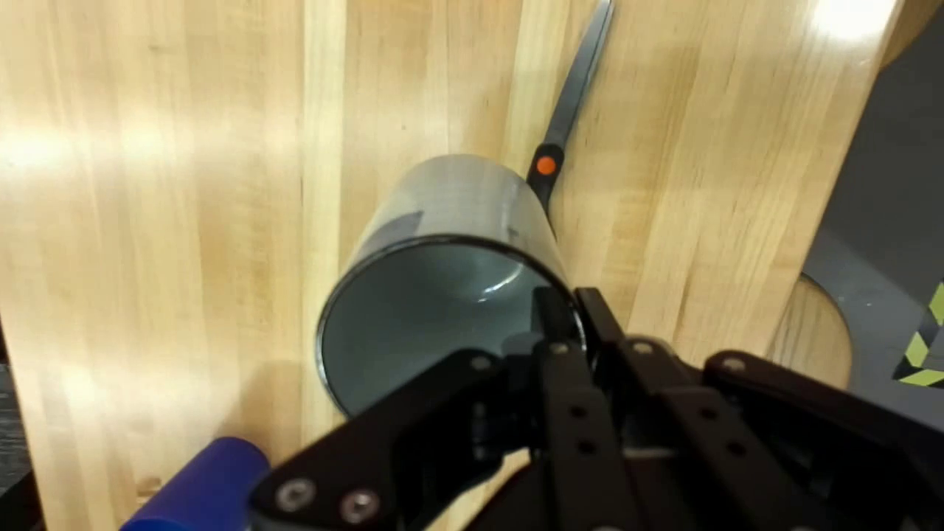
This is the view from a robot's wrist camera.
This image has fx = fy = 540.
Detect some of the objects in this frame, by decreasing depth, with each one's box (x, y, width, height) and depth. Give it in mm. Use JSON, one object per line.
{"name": "blue cylinder", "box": [121, 437, 148, 94], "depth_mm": 409}
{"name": "black-handled scissors", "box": [527, 0, 86, 213], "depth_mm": 335}

